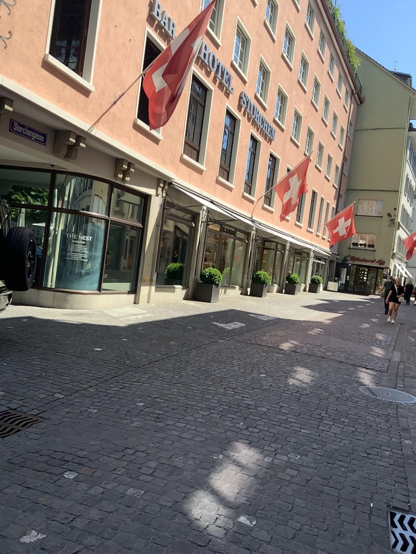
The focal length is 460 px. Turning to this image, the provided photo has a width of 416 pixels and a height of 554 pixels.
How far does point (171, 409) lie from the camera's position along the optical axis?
417 centimetres

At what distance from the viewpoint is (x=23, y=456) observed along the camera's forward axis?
2.94 m

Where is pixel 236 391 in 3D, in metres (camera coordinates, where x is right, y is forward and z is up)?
(0.29, 4.95, -1.24)

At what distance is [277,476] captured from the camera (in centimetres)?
312

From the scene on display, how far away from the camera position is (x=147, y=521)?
236 centimetres

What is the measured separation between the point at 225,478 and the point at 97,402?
1638mm

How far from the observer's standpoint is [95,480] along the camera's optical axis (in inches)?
107

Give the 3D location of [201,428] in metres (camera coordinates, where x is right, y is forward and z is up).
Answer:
(-0.06, 3.77, -1.25)

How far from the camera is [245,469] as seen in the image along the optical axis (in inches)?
123

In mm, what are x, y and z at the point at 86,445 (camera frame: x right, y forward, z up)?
(-844, 3199, -1177)

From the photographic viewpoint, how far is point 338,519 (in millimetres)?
2697

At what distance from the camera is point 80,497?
2.50 metres

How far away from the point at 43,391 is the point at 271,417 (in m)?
2.12

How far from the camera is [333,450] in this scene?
3.73 metres
